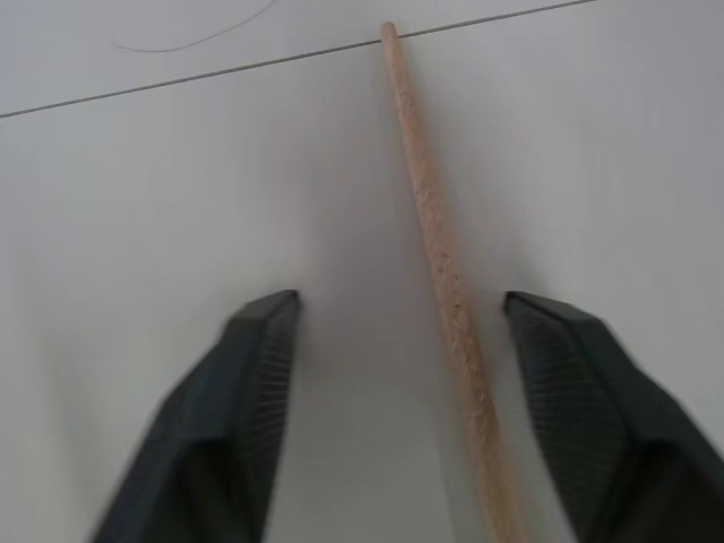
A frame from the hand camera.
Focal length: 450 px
i need the depth for the stick at (436, 248)
Use centimeters. Answer in a sentence.
The z-distance from the camera to the stick at (436, 248) is 11 centimeters.
Need to know how much deeper the spot at pixel (587, 281) is than the spot at pixel (591, 365). Use centimeters. Answer in a sentence.
Along the optical axis, the spot at pixel (587, 281) is offset behind the spot at pixel (591, 365) by 4 centimeters.
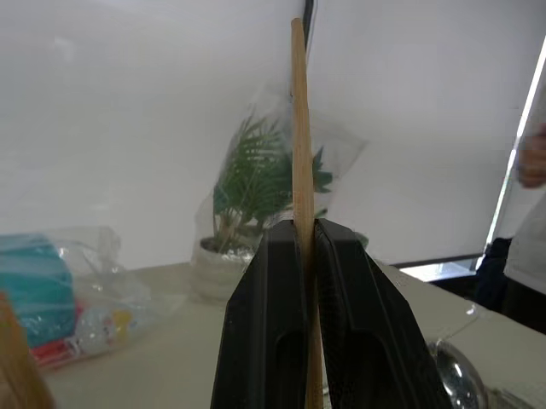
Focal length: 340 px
i need the depth for the stick at (301, 129)
Use centimeters. Answer in a sentence.
The z-distance from the camera to the stick at (301, 129) is 10 centimeters.
Need to know how much deeper the spot at pixel (243, 128) is than the spot at pixel (66, 350). Use centimeters. Answer in a sentence.
Along the optical axis, the spot at pixel (243, 128) is offset behind the spot at pixel (66, 350) by 14 centimeters.
